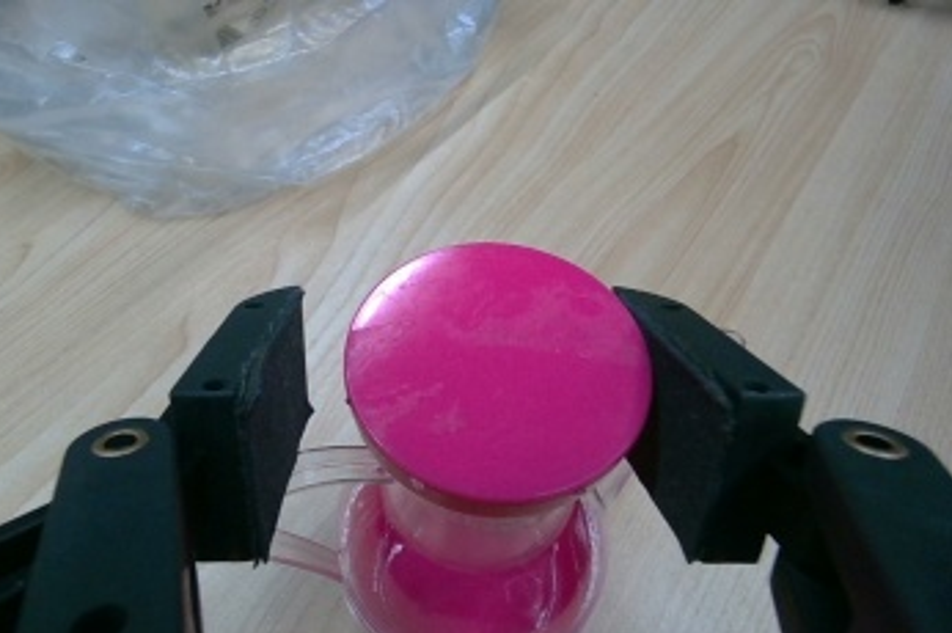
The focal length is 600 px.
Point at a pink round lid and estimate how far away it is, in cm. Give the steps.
Pixel: (499, 361)
Edge pixels: (359, 421), (636, 329)
Apparent size = sqrt((636 - 359)**2 + (421 - 329)**2) = 292 px
Real size ~ 4.4 cm
Depth = focal length * real size / apparent size = 600 * 4.4 / 292 = 9.0 cm
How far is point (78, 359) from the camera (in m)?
0.232
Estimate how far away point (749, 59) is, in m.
0.340
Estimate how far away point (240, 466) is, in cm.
7.9
